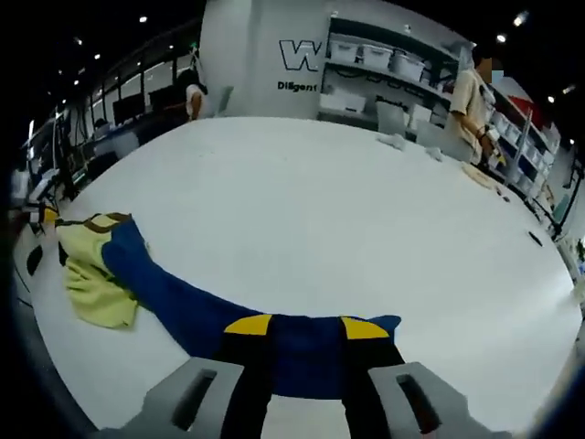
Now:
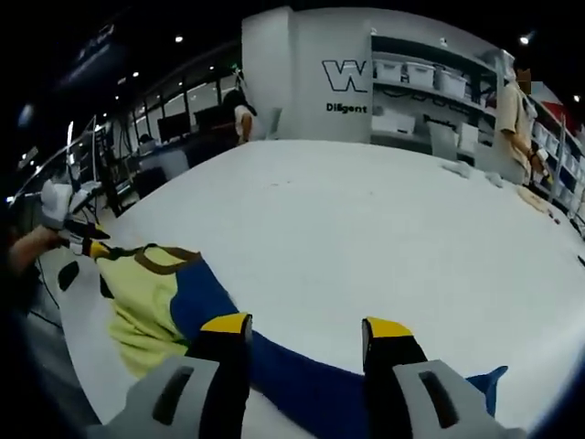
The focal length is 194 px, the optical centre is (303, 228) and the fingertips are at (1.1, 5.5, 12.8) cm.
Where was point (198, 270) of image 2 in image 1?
[128, 228]
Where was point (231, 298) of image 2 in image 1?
[147, 247]
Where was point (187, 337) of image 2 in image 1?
[115, 275]
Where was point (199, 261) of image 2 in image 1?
[130, 221]
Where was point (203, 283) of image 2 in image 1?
[130, 237]
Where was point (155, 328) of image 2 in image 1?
[94, 273]
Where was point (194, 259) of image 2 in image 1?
[126, 220]
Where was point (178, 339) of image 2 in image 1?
[110, 278]
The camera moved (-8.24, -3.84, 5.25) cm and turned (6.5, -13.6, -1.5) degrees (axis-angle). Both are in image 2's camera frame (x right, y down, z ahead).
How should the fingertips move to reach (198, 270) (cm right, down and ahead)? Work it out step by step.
Match in image 1: (128, 228)
Lens distortion: too large to triangulate
Estimated depth ≈ 22.1 cm
Right of the camera ≈ -13.5 cm
Down from the camera ≈ 5.4 cm
From the fingertips = (right, down, depth) − fingertips = (-13.5, 5.4, 22.1) − (1.1, 5.5, 12.8) = (-14.6, -0.1, 9.3) cm
Is that point where the fingertips would close? no
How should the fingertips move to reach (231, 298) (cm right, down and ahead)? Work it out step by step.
Match in image 1: (147, 247)
Lens distortion: too large to triangulate
Estimated depth ≈ 20.5 cm
Right of the camera ≈ -8.3 cm
Down from the camera ≈ 8.2 cm
From the fingertips = (right, down, depth) − fingertips = (-8.3, 8.2, 20.5) − (1.1, 5.5, 12.8) = (-9.4, 2.7, 7.7) cm
Is that point where the fingertips would close? no
